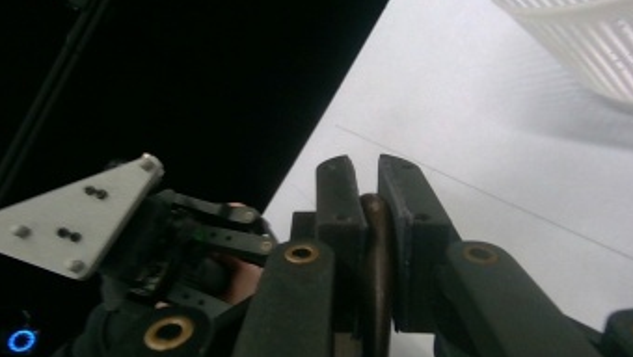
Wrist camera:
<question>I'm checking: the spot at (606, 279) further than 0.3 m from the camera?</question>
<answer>no</answer>
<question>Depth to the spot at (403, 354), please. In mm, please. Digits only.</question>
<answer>282</answer>
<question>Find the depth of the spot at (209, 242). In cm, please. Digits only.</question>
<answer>22.2</answer>
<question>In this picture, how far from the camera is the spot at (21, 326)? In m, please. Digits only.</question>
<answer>1.121</answer>
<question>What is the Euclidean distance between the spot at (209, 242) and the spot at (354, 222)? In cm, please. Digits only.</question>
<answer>16.0</answer>
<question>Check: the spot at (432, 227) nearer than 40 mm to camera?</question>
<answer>no</answer>
